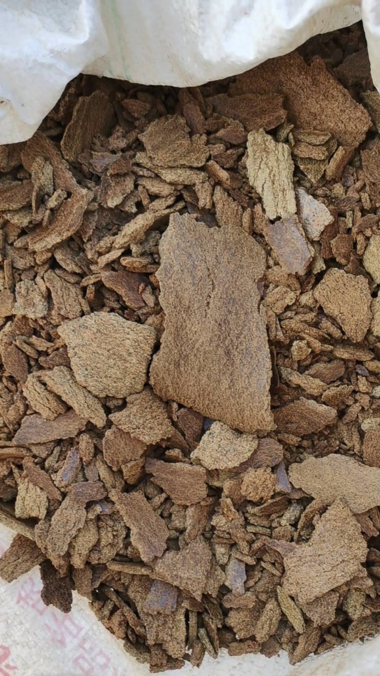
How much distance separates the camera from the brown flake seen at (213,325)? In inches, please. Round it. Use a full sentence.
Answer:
The distance between the lens and the brown flake seen at (213,325) is 15 in.
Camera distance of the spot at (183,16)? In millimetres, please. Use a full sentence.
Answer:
The range from the camera to the spot at (183,16) is 350 mm.
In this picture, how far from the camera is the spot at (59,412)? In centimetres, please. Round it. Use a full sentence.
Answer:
Relative to the camera, the spot at (59,412) sits at a depth of 40 cm.
